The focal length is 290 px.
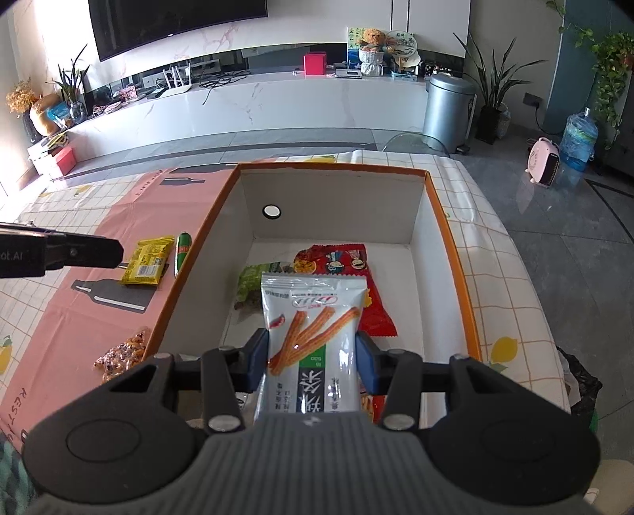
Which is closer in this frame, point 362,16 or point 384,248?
point 384,248

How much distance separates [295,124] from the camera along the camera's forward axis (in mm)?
1574

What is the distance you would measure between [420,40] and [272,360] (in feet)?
6.366

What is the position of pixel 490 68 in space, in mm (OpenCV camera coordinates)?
(1114, -1254, 1301)

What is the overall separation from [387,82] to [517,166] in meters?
0.885

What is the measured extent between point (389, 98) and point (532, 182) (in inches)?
36.27

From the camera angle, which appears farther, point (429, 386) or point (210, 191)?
point (210, 191)

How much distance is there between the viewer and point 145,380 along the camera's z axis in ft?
0.246

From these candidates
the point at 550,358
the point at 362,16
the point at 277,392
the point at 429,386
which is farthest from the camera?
the point at 362,16

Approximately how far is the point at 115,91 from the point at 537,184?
2871 mm

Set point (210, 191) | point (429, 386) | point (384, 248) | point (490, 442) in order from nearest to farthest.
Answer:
point (490, 442), point (429, 386), point (384, 248), point (210, 191)

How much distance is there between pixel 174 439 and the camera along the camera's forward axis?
0.048 meters

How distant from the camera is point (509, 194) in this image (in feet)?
3.821

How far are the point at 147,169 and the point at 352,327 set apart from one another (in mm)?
1701

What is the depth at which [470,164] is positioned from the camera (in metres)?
1.328

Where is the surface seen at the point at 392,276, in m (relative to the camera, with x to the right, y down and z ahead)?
(0.094, 0.010, 0.344)

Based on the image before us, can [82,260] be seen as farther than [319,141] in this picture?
No

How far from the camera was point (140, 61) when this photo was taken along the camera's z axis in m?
1.393

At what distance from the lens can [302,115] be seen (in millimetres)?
1532

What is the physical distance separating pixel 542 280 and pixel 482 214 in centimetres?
69.3

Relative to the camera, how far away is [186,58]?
143.6 centimetres

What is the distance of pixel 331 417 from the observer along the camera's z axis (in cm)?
5.9

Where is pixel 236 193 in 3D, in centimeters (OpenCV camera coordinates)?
(-8.5, -8.1, 31.1)
